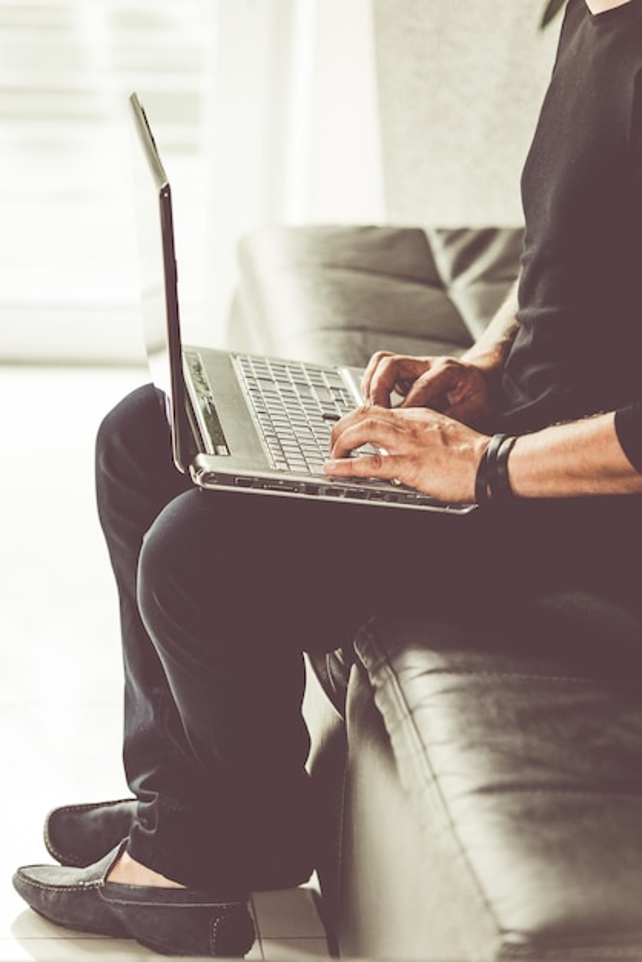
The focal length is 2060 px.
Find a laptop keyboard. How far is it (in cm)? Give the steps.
Pixel: (294, 409)
Edges: (266, 358), (321, 466)
Size in pixels = sqrt((321 - 266)**2 + (466 - 358)**2) = 121 px
Real size ~ 12.2 cm
Distance from the camera = focal length * real size / size in pixels = 2060 * 12.2 / 121 = 207.7 cm
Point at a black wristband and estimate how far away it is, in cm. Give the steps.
Pixel: (487, 469)
Edges: (478, 503), (496, 435)
Size in pixels = sqrt((496 - 478)**2 + (503 - 435)**2) = 70 px
Real size ~ 6.4 cm
Distance from the camera = focal length * real size / size in pixels = 2060 * 6.4 / 70 = 188.3 cm
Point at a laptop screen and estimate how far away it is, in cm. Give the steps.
Pixel: (160, 281)
Edges: (135, 94), (182, 469)
Size in pixels = sqrt((182 - 135)**2 + (469 - 94)**2) = 378 px
Real size ~ 34.8 cm
Distance from the camera = focal length * real size / size in pixels = 2060 * 34.8 / 378 = 189.7 cm
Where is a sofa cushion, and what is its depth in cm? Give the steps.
Pixel: (369, 291)
Edges: (237, 303), (513, 275)
Size in pixels = sqrt((513 - 237)**2 + (303 - 275)**2) = 277 px
Real size ~ 37.0 cm
Distance from the camera = focal length * real size / size in pixels = 2060 * 37.0 / 277 = 275.2 cm
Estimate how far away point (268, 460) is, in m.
1.913
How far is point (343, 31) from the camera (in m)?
3.387
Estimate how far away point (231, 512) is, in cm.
191.4
